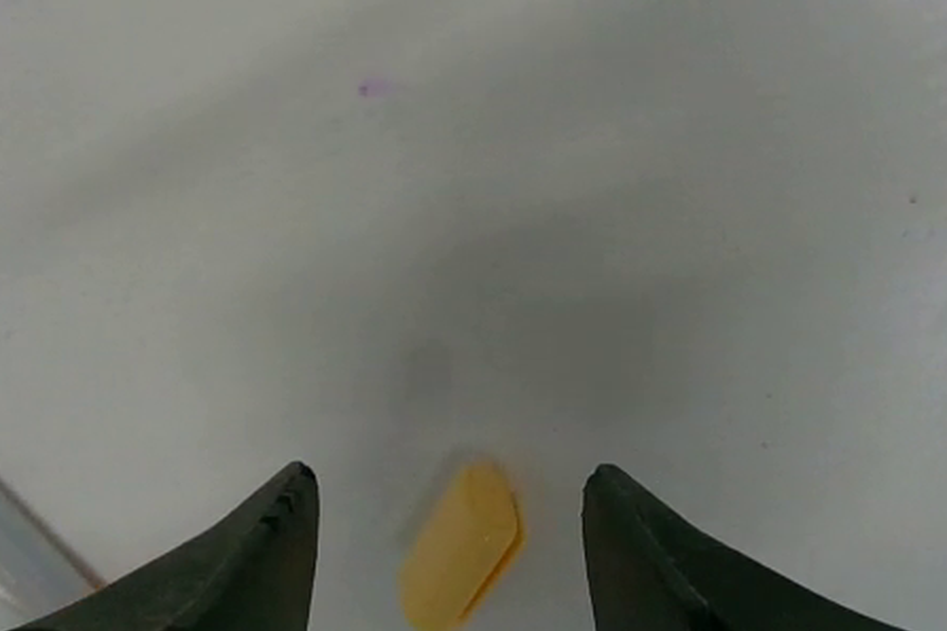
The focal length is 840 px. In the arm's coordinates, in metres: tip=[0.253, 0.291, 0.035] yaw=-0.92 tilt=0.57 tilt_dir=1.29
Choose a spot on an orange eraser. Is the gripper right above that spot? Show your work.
Orange eraser: at (473, 536)
Where the gripper would land: (525, 381)
Error right in the picture ≈ -0.008 m
Error up in the picture ≈ -0.038 m
Picture right, in the arm's axes = (cos(yaw), sin(yaw)) = (cos(-0.92), sin(-0.92)) = (0.606, -0.796)
Picture up, in the arm's axes = (-sin(yaw), cos(yaw)) = (0.796, 0.606)
Move = error right × picture right + error up × picture up = -0.008 × (0.606, -0.796) + (-0.038) × (0.796, 0.606) = (-0.035, -0.017) m
Goal = tip + move = (0.253, 0.291) + (-0.035, -0.017) = (0.218, 0.274) m
Distance to move = √((-0.035)² + (-0.017)²) = 0.039 m
Lined up (within 0.02 m)? 0.039 ≥ 0.02, so no
